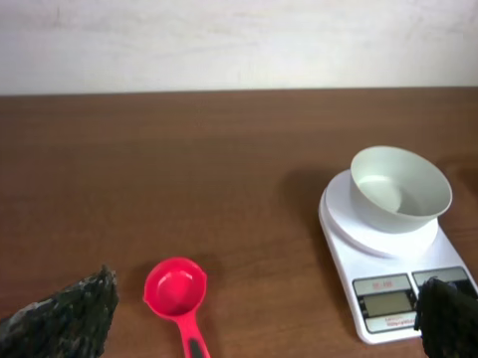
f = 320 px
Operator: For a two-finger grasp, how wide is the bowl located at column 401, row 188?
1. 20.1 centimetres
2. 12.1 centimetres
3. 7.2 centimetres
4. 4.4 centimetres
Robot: 2
